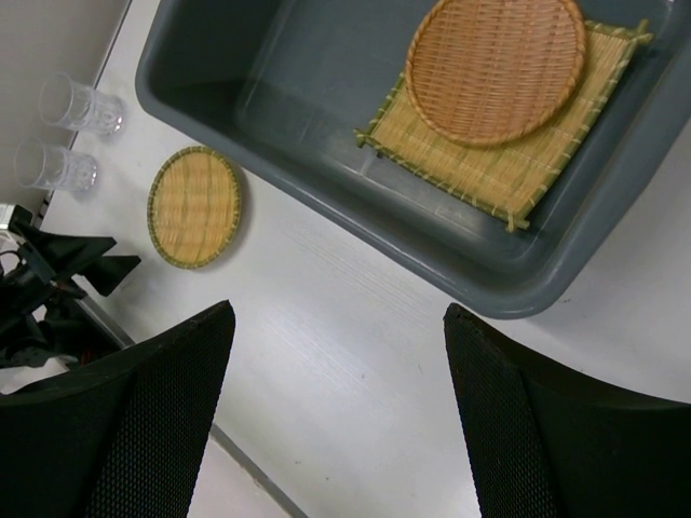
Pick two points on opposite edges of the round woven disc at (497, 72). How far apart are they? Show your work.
Actual span ≈ 17.3 cm
Edges: (406, 72), (580, 72)
Span in pixels = 580 - 406 = 174 px
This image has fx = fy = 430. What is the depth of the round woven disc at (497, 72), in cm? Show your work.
Distance = focal length * actual span / span in pixels = 430 * 17.3 / 174 = 42.8 cm
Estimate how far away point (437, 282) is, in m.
0.334
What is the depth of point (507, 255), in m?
0.442
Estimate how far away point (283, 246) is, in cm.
56.6
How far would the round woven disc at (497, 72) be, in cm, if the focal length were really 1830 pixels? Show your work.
Distance = focal length * actual span / span in pixels = 1830 * 17.3 / 174 = 181.9 cm
